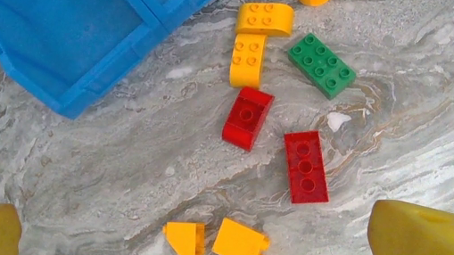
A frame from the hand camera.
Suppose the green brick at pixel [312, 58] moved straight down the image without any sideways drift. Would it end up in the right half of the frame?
Yes.
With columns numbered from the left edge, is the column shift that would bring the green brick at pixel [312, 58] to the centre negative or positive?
Negative.
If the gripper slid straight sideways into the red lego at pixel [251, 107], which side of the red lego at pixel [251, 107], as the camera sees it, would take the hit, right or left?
Left.
